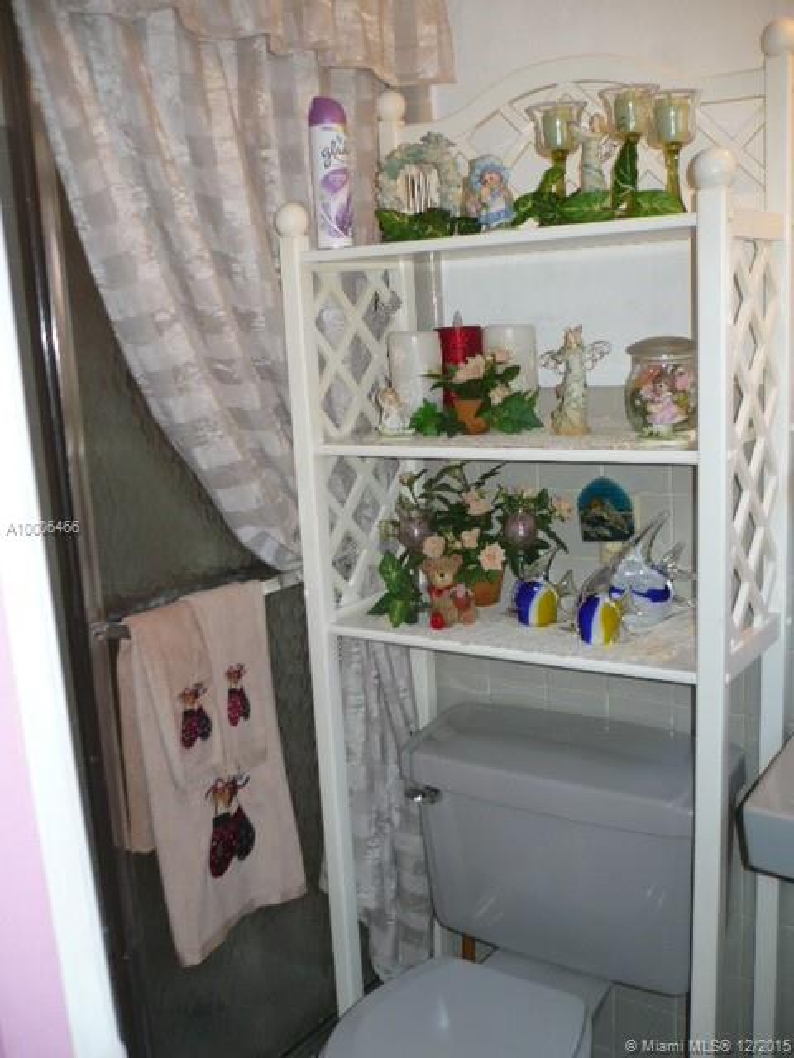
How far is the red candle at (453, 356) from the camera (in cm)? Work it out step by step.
Edge pixels: (442, 327), (449, 405)
Actual size ~ 12.1 cm
Apparent size = sqrt((449 - 442)**2 + (405 - 327)**2) = 78 px
Focal length ~ 1070 px
Depth = focal length * actual size / apparent size = 1070 * 12.1 / 78 = 166.0 cm
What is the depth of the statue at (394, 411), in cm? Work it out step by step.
Edge pixels: (385, 385), (397, 437)
Actual size ~ 7.8 cm
Apparent size = sqrt((397 - 385)**2 + (437 - 385)**2) = 53 px
Depth = focal length * actual size / apparent size = 1070 * 7.8 / 53 = 157.5 cm
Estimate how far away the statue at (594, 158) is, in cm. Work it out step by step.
Edge pixels: (597, 113), (595, 193)
Actual size ~ 10.5 cm
Apparent size = sqrt((597 - 595)**2 + (193 - 113)**2) = 80 px
Depth = focal length * actual size / apparent size = 1070 * 10.5 / 80 = 140.4 cm
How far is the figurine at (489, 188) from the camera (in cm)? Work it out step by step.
Edge pixels: (481, 156), (495, 229)
Actual size ~ 9.8 cm
Apparent size = sqrt((495 - 481)**2 + (229 - 156)**2) = 74 px
Depth = focal length * actual size / apparent size = 1070 * 9.8 / 74 = 141.7 cm
